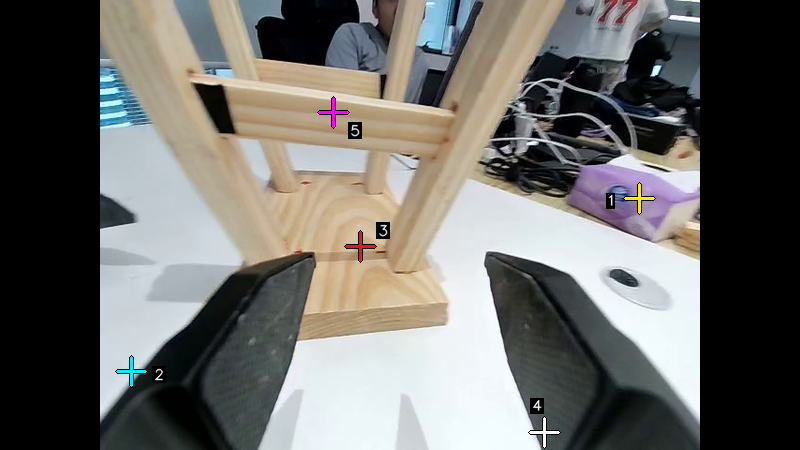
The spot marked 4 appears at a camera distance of 6.5 centimeters.
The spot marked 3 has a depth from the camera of 23.4 centimeters.
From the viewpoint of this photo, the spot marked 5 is 12.4 centimeters away.
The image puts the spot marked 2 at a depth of 15.4 centimeters.
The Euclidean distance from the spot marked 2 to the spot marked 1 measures 51.6 centimeters.
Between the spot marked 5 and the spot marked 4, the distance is 13.1 centimeters.
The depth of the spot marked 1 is 36.3 centimeters.
